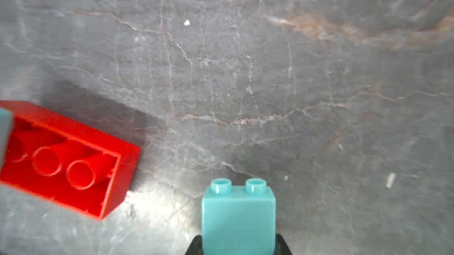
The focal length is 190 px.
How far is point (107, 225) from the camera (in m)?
0.114
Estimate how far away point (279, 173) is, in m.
0.112
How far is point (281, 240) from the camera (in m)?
0.088
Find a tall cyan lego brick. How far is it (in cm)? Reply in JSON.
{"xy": [238, 208], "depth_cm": 8.0}
